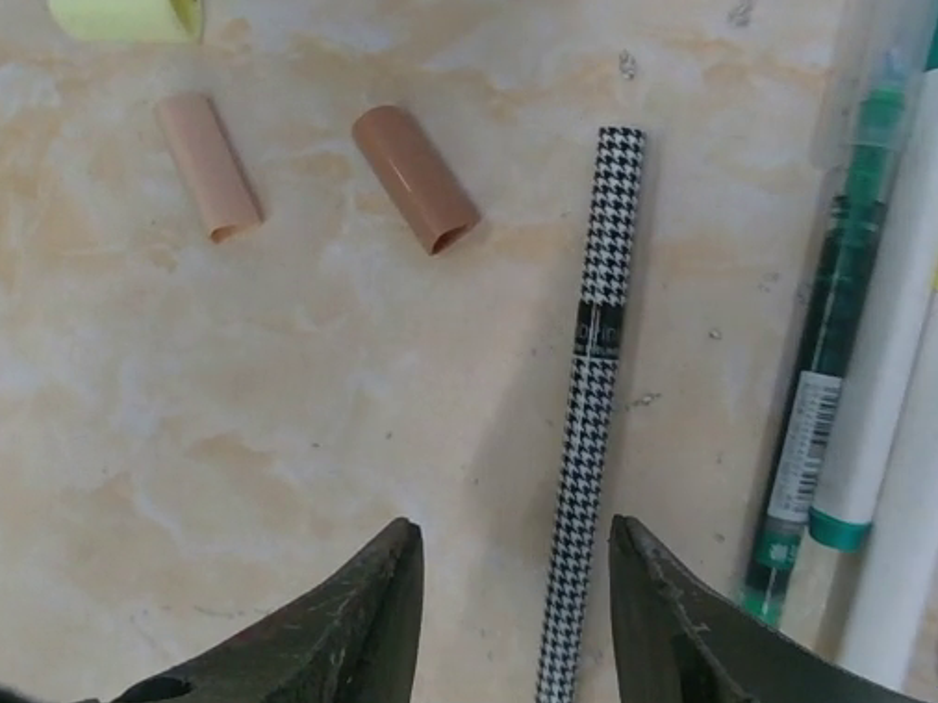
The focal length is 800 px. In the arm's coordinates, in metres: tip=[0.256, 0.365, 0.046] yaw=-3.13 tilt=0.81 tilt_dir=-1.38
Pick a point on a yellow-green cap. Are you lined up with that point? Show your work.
Yellow-green cap: pixel (126, 12)
Going straight down, the gripper lands at: (544, 507)
Gap right in the image ≈ -0.091 m
Gap up in the image ≈ 0.108 m
Image right, in the arm's axes = (cos(yaw), sin(yaw)) = (cos(-3.13), sin(-3.13)) = (-1.000, -0.012)
Image up, in the arm's axes = (-sin(yaw), cos(yaw)) = (0.012, -1.000)
Move = gap right × image right + gap up × image up = -0.091 × (-1.000, -0.012) + 0.108 × (0.012, -1.000) = (0.092, -0.107) m
Goal = tip + move = (0.256, 0.365) + (0.092, -0.107) = (0.348, 0.258) m
Distance to move = √(0.092² + (-0.107)²) = 0.141 m
Lined up (within 0.02 m)? 0.141 ≥ 0.02, so no
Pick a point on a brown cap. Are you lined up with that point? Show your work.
Brown cap: pixel (414, 178)
Going straight down, the gripper lands at: (544, 507)
Gap right in the image ≈ -0.025 m
Gap up in the image ≈ 0.069 m
Image right, in the arm's axes = (cos(yaw), sin(yaw)) = (cos(-3.13), sin(-3.13)) = (-1.000, -0.012)
Image up, in the arm's axes = (-sin(yaw), cos(yaw)) = (0.012, -1.000)
Move = gap right × image right + gap up × image up = -0.025 × (-1.000, -0.012) + 0.069 × (0.012, -1.000) = (0.026, -0.069) m
Goal = tip + move = (0.256, 0.365) + (0.026, -0.069) = (0.282, 0.296) m
Distance to move = √(0.026² + (-0.069)²) = 0.074 m
Lined up (within 0.02 m)? 0.074 ≥ 0.02, so no
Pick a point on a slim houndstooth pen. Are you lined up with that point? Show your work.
Slim houndstooth pen: pixel (590, 429)
Going straight down, the gripper lands at: (544, 507)
Gap right in the image ≈ 0.011 m
Gap up in the image ≈ 0.018 m
Image right, in the arm's axes = (cos(yaw), sin(yaw)) = (cos(-3.13), sin(-3.13)) = (-1.000, -0.012)
Image up, in the arm's axes = (-sin(yaw), cos(yaw)) = (0.012, -1.000)
Move = gap right × image right + gap up × image up = 0.011 × (-1.000, -0.012) + 0.018 × (0.012, -1.000) = (-0.011, -0.018) m
Goal = tip + move = (0.256, 0.365) + (-0.011, -0.018) = (0.245, 0.347) m
Distance to move = √((-0.011)² + (-0.018)²) = 0.021 m
Lined up (within 0.02 m)? 0.021 ≥ 0.02, so no
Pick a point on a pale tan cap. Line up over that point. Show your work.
Pale tan cap: pixel (208, 166)
Going straight down, the gripper lands at: (544, 507)
Gap right in the image ≈ -0.074 m
Gap up in the image ≈ 0.075 m
Image right, in the arm's axes = (cos(yaw), sin(yaw)) = (cos(-3.13), sin(-3.13)) = (-1.000, -0.012)
Image up, in the arm's axes = (-sin(yaw), cos(yaw)) = (0.012, -1.000)
Move = gap right × image right + gap up × image up = -0.074 × (-1.000, -0.012) + 0.075 × (0.012, -1.000) = (0.075, -0.074) m
Goal = tip + move = (0.256, 0.365) + (0.075, -0.074) = (0.331, 0.291) m
Distance to move = √(0.075² + (-0.074)²) = 0.105 m
Lined up to begin with (within 0.02 m)? 0.105 ≥ 0.02, so no
